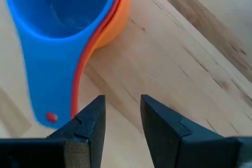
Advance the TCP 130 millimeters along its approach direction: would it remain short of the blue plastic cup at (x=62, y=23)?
No.

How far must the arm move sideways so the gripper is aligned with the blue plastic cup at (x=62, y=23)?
Left by 5.0 centimeters.

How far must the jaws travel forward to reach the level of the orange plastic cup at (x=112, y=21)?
1.3 centimeters.

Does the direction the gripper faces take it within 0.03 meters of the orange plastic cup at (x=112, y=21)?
No.

